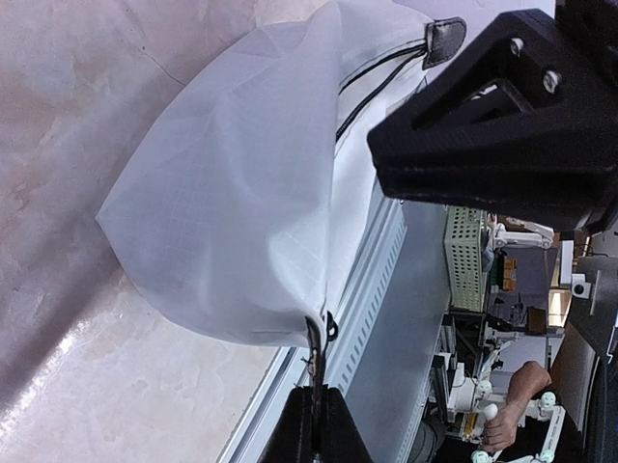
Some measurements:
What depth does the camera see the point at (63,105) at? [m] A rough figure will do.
0.10 metres
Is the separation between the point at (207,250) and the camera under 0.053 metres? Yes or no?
no
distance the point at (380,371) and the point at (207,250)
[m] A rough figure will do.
0.36 metres
